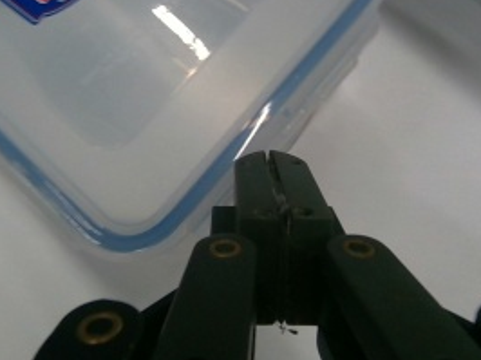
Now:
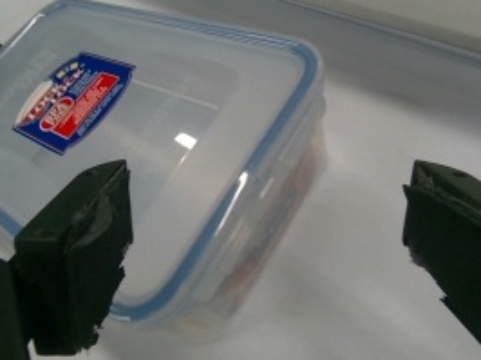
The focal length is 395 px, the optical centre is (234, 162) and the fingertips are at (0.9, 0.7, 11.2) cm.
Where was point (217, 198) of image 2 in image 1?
[234, 124]
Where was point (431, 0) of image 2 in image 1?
out of view
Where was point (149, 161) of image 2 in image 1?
[151, 60]
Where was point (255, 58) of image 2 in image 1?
out of view
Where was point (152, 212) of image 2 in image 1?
[153, 128]
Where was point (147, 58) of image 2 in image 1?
out of view
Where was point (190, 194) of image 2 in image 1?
[200, 113]
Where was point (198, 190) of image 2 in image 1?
[211, 110]
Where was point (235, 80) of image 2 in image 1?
out of view
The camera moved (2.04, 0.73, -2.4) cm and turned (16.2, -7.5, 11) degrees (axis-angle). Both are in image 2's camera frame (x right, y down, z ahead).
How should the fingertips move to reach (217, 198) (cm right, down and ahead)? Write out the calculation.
In image 1: (234, 124)
Lens distortion: small
With the camera's turn undone = (234, 124) rotated by (-16.2, 7.5, -11) degrees = (290, 232)
Parallax in x = 290 - 217 = 73 px
Pixels from centre = 290 - 234 = 56 px
Depth = (focal length × move right - pixels from centre × move ahead) / parallax = (395 × 2.04 - 56 × (-2.4)) / 73 = (805.8 - (-134.4)) / 73 = 940.2 / 73 = 12.9 cm
Right of the camera = (x - centre x) × depth / focal length = (217 - 234) × 12.9 / 395 = -0.6 cm
Down from the camera = (y - centre y) × depth / focal length = (198 - 162) × 12.9 / 395 = 1.2 cm
Offset = (right, down, depth) - fingertips = (-0.6, 1.2, 12.9) - (0.9, 0.7, 11.2) = (-1.5, 0.5, 1.7) cm
Would the fingertips close on that exact spot? maybe
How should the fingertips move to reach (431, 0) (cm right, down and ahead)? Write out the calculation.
In image 1: out of view, so can't triangulate
Depth by eye ≈ 22.2 cm
Right of the camera ≈ 11.2 cm
Down from the camera ≈ -9.2 cm
Offset = (right, down, depth) - fingertips = (11.2, -9.2, 22.2) - (0.9, 0.7, 11.2) = (10.3, -9.9, 11.0) cm
Would the fingertips close on that exact spot? no
